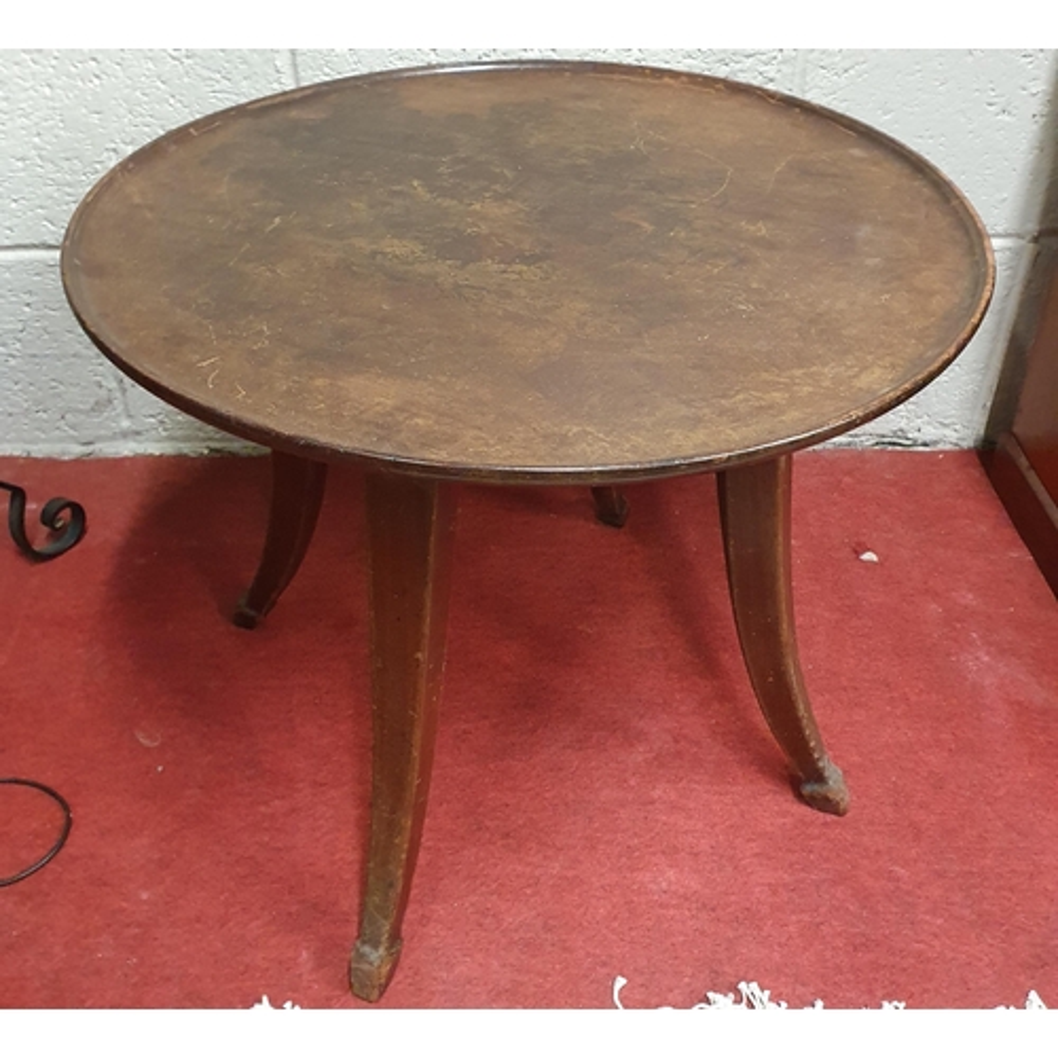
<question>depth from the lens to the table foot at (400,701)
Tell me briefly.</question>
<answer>The depth is 125.1 centimetres.</answer>
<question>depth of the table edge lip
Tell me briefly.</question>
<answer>The depth is 107.0 centimetres.</answer>
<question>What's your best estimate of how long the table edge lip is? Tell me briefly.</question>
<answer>Probably 58.8 centimetres.</answer>
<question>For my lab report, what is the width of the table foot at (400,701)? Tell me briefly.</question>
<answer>I'd estimate 4.9 centimetres.</answer>
